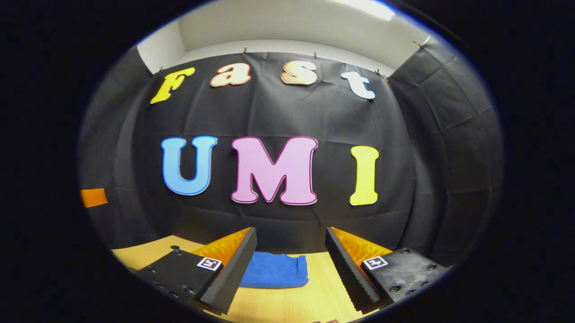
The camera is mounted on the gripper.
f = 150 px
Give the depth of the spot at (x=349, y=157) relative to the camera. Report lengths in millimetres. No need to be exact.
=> 587 millimeters.
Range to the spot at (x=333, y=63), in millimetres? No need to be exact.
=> 669 millimeters.
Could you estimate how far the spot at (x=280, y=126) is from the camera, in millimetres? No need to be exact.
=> 577 millimeters.
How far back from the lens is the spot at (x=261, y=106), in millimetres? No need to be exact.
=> 580 millimeters.
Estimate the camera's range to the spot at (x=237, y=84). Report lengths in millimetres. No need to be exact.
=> 581 millimeters.
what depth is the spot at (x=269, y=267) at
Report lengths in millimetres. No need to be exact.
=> 432 millimeters.
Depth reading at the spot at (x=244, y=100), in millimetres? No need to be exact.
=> 578 millimeters.
